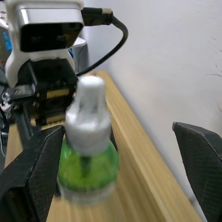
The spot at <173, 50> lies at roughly 30 centimetres from the camera.
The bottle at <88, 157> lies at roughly 11 centimetres from the camera.
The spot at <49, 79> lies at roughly 15 centimetres from the camera.
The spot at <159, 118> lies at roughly 38 centimetres from the camera.
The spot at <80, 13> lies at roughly 12 centimetres from the camera.
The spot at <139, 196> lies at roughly 28 centimetres from the camera.
